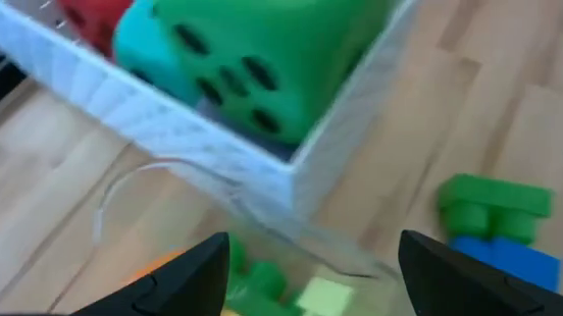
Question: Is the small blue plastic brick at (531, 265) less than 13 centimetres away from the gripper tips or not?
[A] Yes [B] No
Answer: B

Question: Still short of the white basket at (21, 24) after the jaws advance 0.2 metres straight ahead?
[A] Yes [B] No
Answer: B

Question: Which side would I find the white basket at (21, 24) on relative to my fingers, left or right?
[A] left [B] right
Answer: A

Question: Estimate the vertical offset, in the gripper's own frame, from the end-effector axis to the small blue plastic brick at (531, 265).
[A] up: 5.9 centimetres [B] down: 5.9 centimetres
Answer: B

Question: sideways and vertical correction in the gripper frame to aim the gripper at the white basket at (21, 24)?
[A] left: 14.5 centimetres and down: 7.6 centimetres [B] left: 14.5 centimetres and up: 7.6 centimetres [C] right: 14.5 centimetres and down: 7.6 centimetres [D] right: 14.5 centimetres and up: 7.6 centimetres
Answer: B

